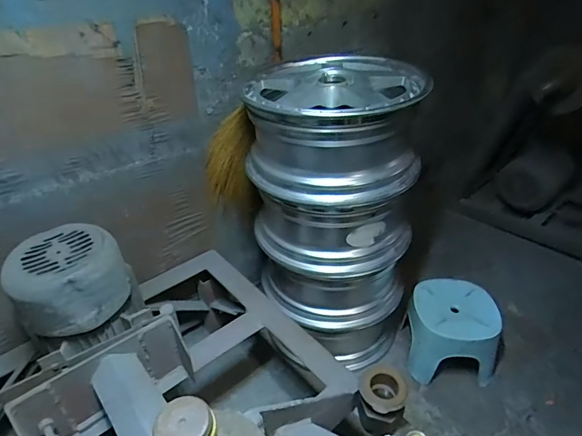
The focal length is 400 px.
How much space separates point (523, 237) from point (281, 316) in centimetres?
106.6

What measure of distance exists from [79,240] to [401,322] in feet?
3.00

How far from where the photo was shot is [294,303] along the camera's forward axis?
108.0cm

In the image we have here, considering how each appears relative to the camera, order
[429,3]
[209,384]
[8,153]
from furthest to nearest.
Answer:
[429,3], [209,384], [8,153]

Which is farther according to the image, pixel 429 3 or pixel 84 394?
pixel 429 3

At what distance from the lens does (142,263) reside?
106.0 centimetres

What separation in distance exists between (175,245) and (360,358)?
64.0 cm

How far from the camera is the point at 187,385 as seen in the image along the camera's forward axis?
3.762 feet

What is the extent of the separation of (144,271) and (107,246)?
0.37 m

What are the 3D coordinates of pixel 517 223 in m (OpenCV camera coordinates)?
(0.905, 0.022, 1.595)

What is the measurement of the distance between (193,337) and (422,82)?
0.96 metres

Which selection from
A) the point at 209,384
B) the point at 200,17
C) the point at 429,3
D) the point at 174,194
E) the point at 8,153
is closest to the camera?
the point at 8,153

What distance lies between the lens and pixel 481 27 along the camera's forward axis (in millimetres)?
1480

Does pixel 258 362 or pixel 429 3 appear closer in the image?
pixel 258 362

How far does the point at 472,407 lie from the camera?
3.463 ft

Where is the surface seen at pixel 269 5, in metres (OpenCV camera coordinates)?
(-0.053, -0.521, 0.978)

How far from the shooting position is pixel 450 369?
1.11m

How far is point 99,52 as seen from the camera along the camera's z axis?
2.599 feet

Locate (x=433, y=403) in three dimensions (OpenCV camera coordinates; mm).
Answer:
(377, 493, 1058)

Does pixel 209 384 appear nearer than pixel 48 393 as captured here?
No

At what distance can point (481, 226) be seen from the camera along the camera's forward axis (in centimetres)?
158.1

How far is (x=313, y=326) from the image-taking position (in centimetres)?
107.8

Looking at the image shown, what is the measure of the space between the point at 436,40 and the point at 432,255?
87.4cm
